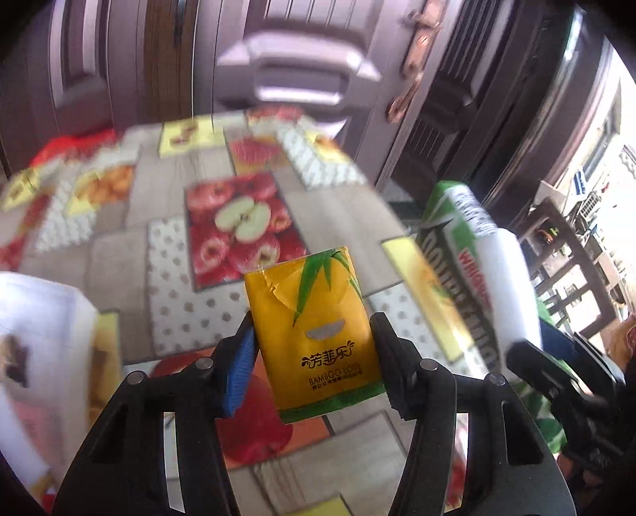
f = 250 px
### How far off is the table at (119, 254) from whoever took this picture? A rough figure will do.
8 in.

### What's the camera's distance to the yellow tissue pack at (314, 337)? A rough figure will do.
4 in.

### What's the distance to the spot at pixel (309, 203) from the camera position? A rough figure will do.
12 in.

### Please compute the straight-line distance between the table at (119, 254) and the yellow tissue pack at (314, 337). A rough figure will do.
10 in.

